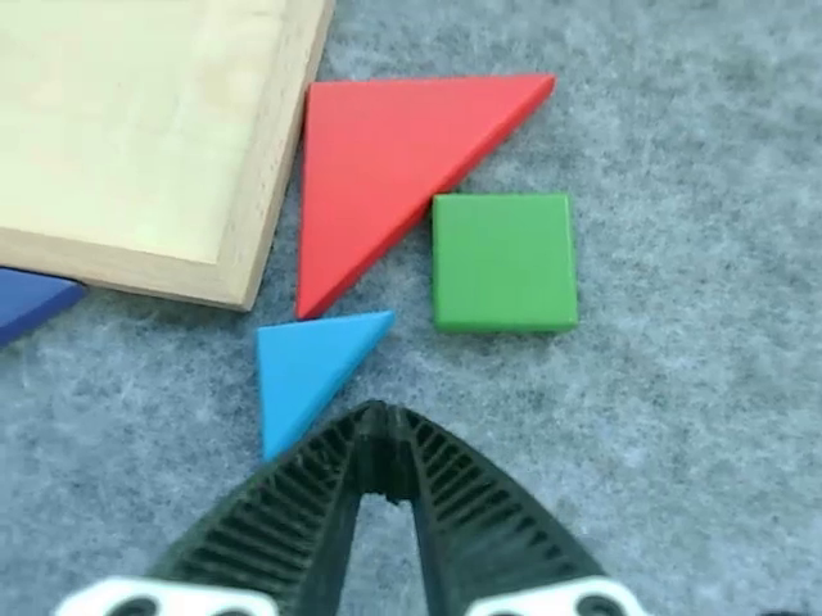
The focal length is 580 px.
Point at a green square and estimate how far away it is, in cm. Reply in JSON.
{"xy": [504, 261], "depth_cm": 14.3}
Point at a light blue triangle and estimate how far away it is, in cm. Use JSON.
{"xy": [310, 366], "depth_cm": 13.9}
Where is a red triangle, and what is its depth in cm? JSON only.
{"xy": [374, 168], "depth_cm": 15.2}
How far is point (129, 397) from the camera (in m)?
0.149
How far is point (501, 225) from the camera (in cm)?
14.6
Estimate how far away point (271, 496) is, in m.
0.093
